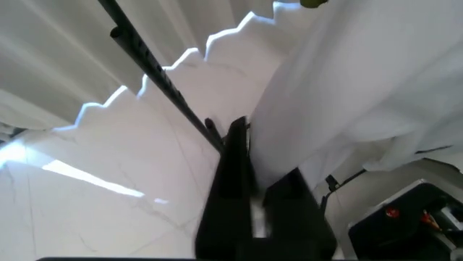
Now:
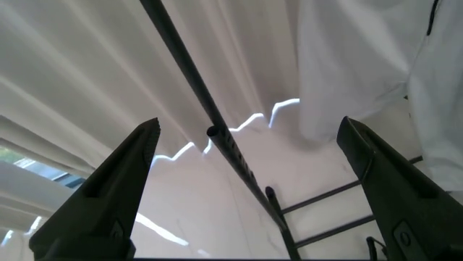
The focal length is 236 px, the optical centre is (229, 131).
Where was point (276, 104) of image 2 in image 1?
[210, 36]
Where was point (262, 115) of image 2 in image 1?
[196, 50]
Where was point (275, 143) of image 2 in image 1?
[212, 77]
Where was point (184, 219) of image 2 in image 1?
[126, 162]
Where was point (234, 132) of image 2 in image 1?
[168, 70]
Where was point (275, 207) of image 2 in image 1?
[214, 136]
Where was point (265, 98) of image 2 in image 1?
[197, 31]
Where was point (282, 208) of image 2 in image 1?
[222, 136]
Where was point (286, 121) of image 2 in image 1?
[223, 52]
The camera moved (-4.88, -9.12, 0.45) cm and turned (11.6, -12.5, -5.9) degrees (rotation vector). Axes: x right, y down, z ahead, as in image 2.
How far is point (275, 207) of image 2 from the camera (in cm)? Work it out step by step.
Same point in image 1: (214, 136)
Lens distortion: small
With the camera's turn undone = (214, 136) rotated by (-11.6, 12.5, 5.9) degrees = (263, 186)
Parallax in y = 186 - 207 = -21 px
Pixels from centre = 186 - 131 = 55 px
Depth = (focal length · move down - pixels from centre · move ahead) / parallax = (236 · (-9.12) - 55 · 0.45) / (-21) = (-2152.32 - 24.75) / (-21) = -2177.07 / (-21) = 103.7 cm
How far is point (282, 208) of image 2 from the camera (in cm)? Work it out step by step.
Same point in image 1: (222, 136)
Lens distortion: small
With the camera's turn undone = (222, 136) rotated by (-11.6, 12.5, 5.9) degrees = (272, 187)
Parallax in y = 187 - 208 = -21 px
Pixels from centre = 187 - 131 = 56 px
Depth = (focal length · move down - pixels from centre · move ahead) / parallax = (236 · (-9.12) - 56 · 0.45) / (-21) = (-2152.32 - 25.2) / (-21) = -2177.52 / (-21) = 103.7 cm
